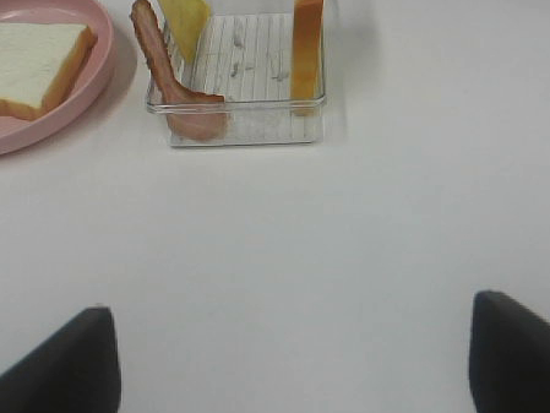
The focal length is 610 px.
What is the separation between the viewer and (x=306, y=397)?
354 mm

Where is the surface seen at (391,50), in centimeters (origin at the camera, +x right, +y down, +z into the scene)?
(10.2, -13.7, 53.4)

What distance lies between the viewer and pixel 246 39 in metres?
0.56

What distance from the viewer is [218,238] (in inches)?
16.78

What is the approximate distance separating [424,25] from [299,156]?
192 mm

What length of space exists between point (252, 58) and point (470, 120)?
19.6 cm

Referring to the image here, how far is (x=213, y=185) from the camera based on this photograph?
0.46 meters

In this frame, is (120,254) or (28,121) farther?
(28,121)

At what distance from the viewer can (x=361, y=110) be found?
0.49 meters

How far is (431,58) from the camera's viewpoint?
524 millimetres

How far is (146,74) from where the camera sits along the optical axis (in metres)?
0.54

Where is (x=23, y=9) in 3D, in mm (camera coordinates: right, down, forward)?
(-241, -190, 590)

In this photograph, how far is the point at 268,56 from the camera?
1.775ft

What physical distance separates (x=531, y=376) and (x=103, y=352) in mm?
72

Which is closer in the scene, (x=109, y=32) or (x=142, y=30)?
(x=142, y=30)

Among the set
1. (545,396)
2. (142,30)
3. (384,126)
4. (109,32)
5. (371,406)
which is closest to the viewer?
(545,396)

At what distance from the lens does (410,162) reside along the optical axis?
45.4 cm

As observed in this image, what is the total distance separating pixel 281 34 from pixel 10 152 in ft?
0.83

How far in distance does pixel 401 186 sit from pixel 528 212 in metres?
0.09

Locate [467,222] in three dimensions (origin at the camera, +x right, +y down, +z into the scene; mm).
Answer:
(131, 11, 418)

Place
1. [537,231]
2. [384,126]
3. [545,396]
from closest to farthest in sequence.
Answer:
[545,396]
[537,231]
[384,126]

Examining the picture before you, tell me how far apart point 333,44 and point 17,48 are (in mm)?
275
